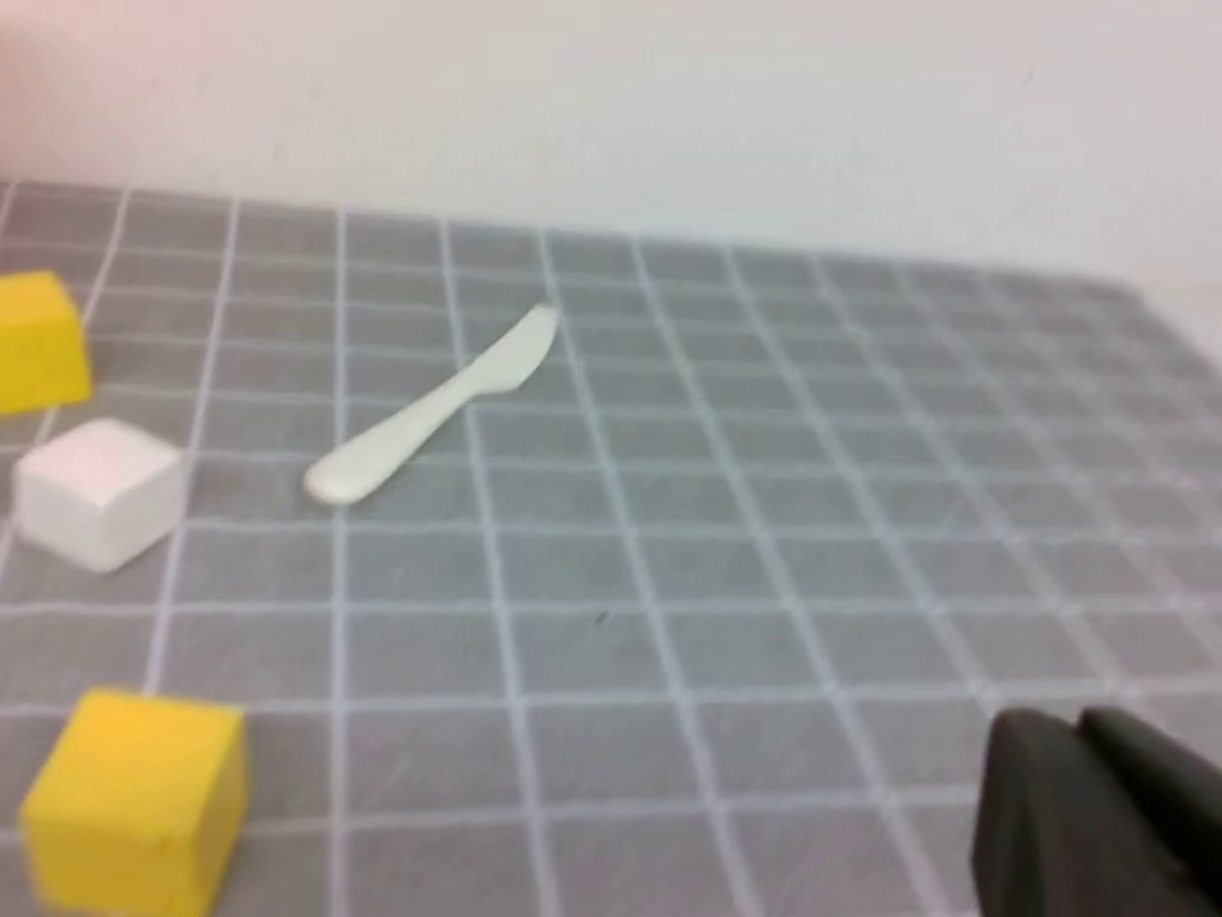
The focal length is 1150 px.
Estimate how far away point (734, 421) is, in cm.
45.7
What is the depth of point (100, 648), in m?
0.310
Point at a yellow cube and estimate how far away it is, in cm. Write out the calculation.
Position in the image: (44, 362)
Edges: (45, 272), (45, 405)
Size in pixels = 405 − 272 = 133 px
Real size ≈ 4.6 cm
Depth = focal length × real size / size in pixels = 1150 × 4.6 / 133 = 39.8 cm
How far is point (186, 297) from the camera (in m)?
0.468
